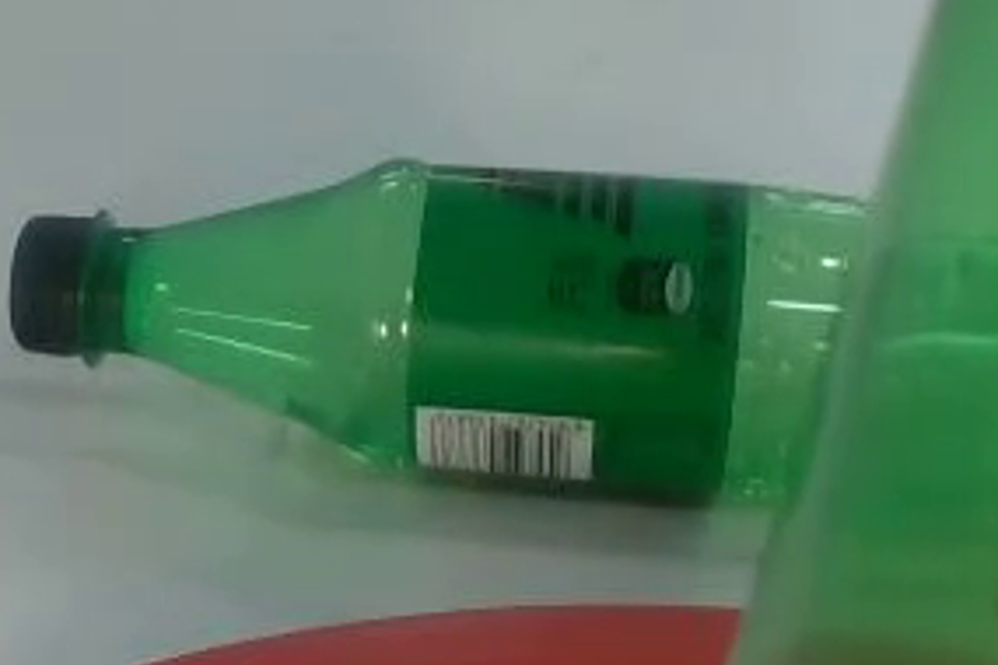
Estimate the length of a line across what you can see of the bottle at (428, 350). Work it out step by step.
True size ≈ 5.7 cm
Edges: (418, 467), (444, 171)
Size in the image = sqrt((444 - 418)^2 + (467 - 171)^2) = 297 px
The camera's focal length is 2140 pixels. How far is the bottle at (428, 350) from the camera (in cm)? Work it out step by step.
Distance from the camera = focal length * true size / size in the image = 2140 * 5.7 / 297 = 41.1 cm
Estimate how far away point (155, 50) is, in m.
0.63
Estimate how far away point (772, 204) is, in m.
0.40
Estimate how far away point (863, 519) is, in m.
0.09
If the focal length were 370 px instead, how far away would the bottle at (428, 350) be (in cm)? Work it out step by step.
Distance from the camera = focal length * true size / size in the image = 370 * 5.7 / 297 = 7.1 cm
